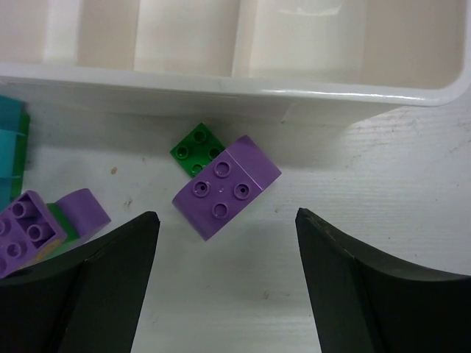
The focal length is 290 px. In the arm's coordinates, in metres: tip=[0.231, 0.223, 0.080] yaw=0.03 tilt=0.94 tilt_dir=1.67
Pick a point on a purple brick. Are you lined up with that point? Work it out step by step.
Purple brick: pixel (238, 176)
Going straight down, the gripper lands at: (230, 214)
Error right in the image ≈ 0.006 m
Error up in the image ≈ 0.021 m
Image right, in the arm's axes = (cos(yaw), sin(yaw)) = (cos(0.03), sin(0.03)) = (1.000, 0.030)
Image up, in the arm's axes = (-sin(yaw), cos(yaw)) = (-0.030, 1.000)
Move = error right × image right + error up × image up = 0.006 × (1.000, 0.030) + 0.021 × (-0.030, 1.000) = (0.005, 0.021) m
Goal = tip + move = (0.231, 0.223) + (0.005, 0.021) = (0.236, 0.244) m
Length of the move = √(0.005² + 0.021²) = 0.022 m
Lined up (within 0.02 m)? 0.022 ≥ 0.02, so no
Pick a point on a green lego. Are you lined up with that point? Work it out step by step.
Green lego: pixel (200, 147)
Going straight down, the gripper lands at: (230, 214)
Error right in the image ≈ -0.025 m
Error up in the image ≈ 0.045 m
Image right, in the arm's axes = (cos(yaw), sin(yaw)) = (cos(0.03), sin(0.03)) = (1.000, 0.030)
Image up, in the arm's axes = (-sin(yaw), cos(yaw)) = (-0.030, 1.000)
Move = error right × image right + error up × image up = -0.025 × (1.000, 0.030) + 0.045 × (-0.030, 1.000) = (-0.026, 0.044) m
Goal = tip + move = (0.231, 0.223) + (-0.026, 0.044) = (0.205, 0.267) m
Length of the move = √((-0.026)² + 0.044²) = 0.051 m
Lined up (within 0.02 m)? 0.051 ≥ 0.02, so no
